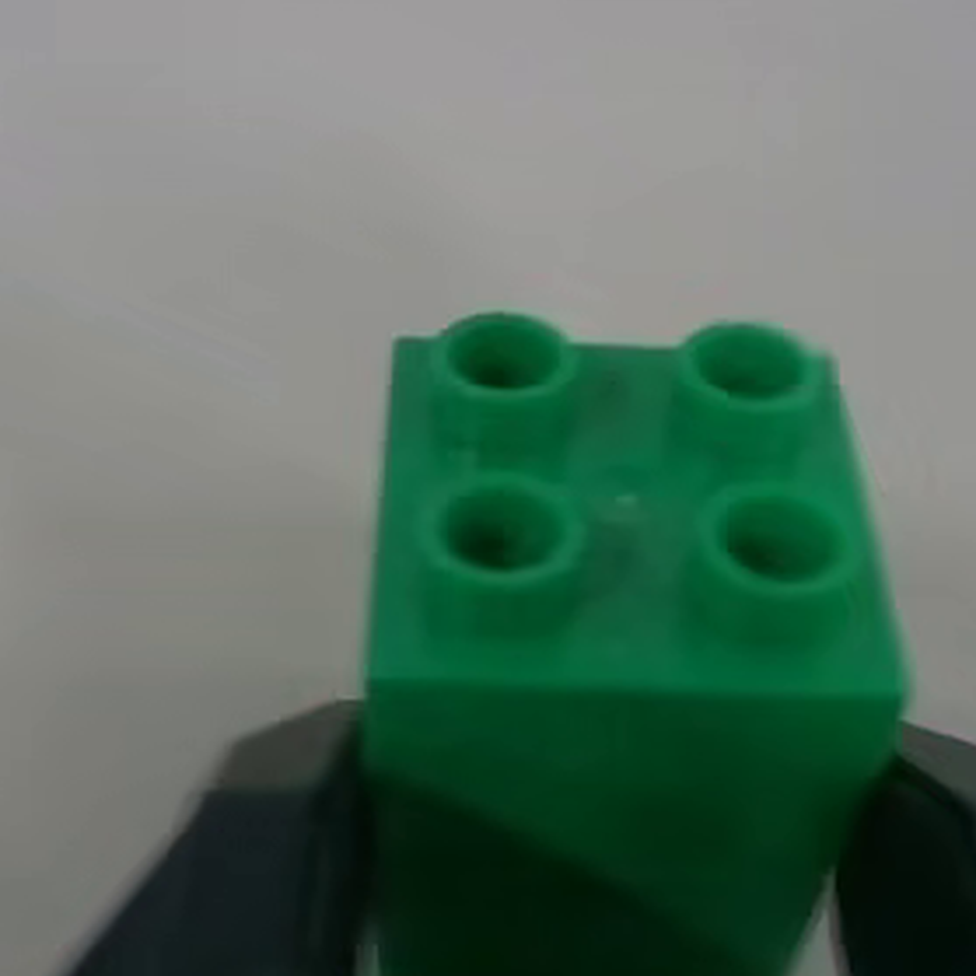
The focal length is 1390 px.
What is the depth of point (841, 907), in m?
0.093
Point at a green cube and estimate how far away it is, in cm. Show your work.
Pixel: (617, 645)
Edges: (367, 649), (905, 673)
Span in the image = √((905 - 367)² + (673 - 649)²) = 539 px
Physical span ≈ 3.2 cm
Depth = focal length · physical span / span in the image = 1390 · 3.2 / 539 = 8.3 cm
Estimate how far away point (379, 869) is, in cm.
9.5
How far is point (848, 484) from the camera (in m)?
0.090
